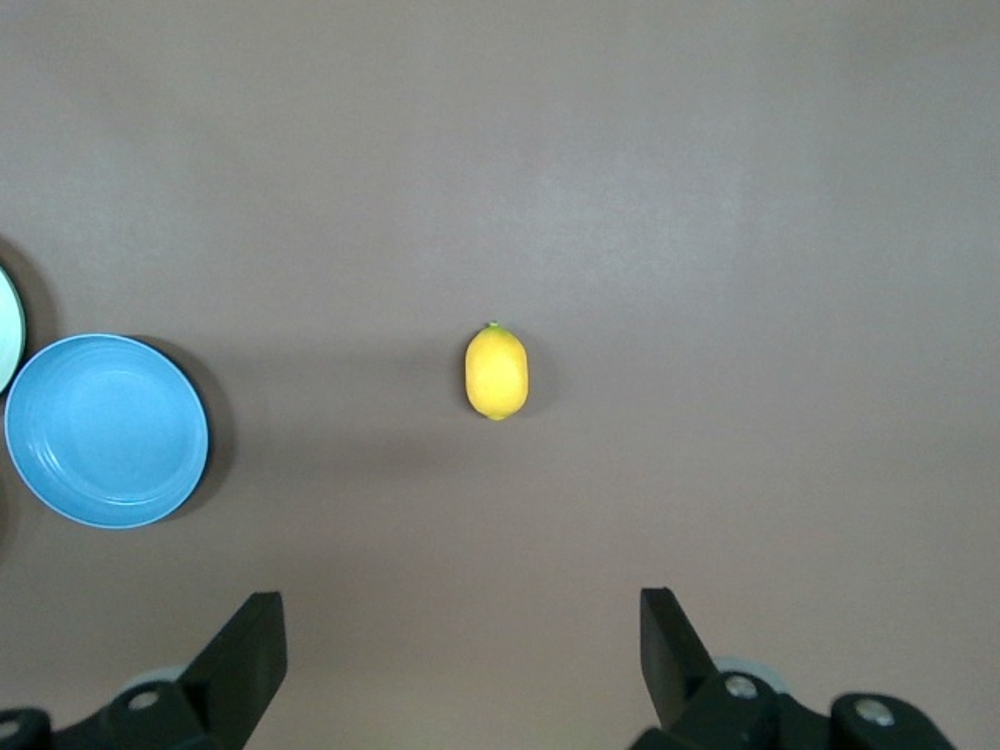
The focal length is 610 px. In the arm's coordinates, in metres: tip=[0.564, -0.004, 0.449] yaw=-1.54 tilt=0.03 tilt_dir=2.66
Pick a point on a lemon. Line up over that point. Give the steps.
Lemon: at (494, 355)
Spot straight below the gripper: (493, 381)
Gap right in the picture: about 0.002 m
Gap up in the picture: about 0.023 m
Picture right, in the arm's axes = (cos(yaw), sin(yaw)) = (cos(-1.54), sin(-1.54)) = (0.031, -1.000)
Picture up, in the arm's axes = (-sin(yaw), cos(yaw)) = (1.000, 0.031)
Move = gap right * picture right + gap up * picture up = 0.002 * (0.031, -1.000) + 0.023 * (1.000, 0.031) = (0.023, -0.001) m
Goal = tip + move = (0.564, -0.004) + (0.023, -0.001) = (0.587, -0.005) m
Distance to move = sqrt(0.023^2 + (-0.001)^2) = 0.023 m
Lined up already (within 0.02 m)? 0.023 >= 0.02, so no
